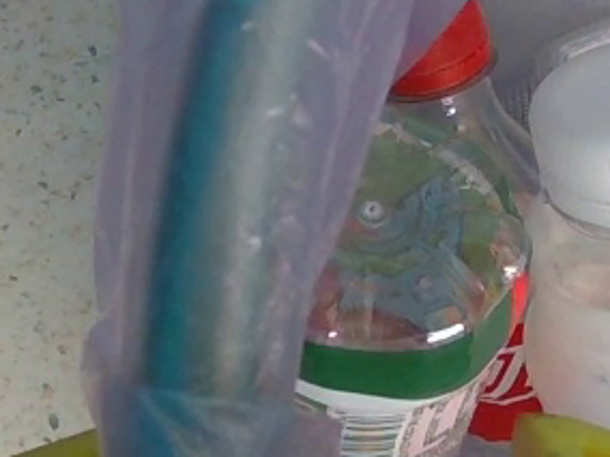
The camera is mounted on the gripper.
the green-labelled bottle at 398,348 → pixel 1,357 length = 20.3 cm
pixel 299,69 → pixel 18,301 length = 27.4 cm
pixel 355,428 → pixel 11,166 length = 20.8 cm
